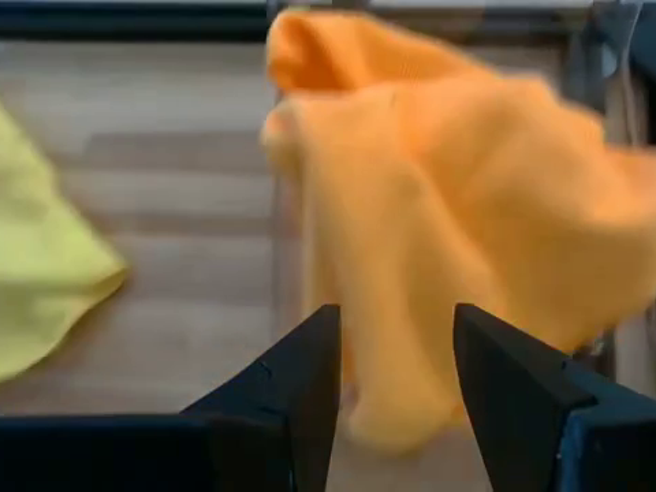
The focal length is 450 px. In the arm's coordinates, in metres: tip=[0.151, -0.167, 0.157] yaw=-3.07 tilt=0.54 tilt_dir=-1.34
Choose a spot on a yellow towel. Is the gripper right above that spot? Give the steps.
Yellow towel: pixel (18, 268)
Where the gripper would land: (405, 324)
Error right in the picture ≈ -0.237 m
Error up in the picture ≈ 0.033 m
Picture right, in the arm's axes = (cos(yaw), sin(yaw)) = (cos(-3.07), sin(-3.07)) = (-0.997, -0.072)
Picture up, in the arm's axes = (-sin(yaw), cos(yaw)) = (0.072, -0.997)
Move = error right × picture right + error up × picture up = -0.237 × (-0.997, -0.072) + 0.033 × (0.072, -0.997) = (0.239, -0.016) m
New position = tip + move = (0.151, -0.167) + (0.239, -0.016) = (0.390, -0.183) m
Distance to move = √(0.239² + (-0.016)²) = 0.240 m
Lined up (within 0.02 m)? 0.240 ≥ 0.02, so no
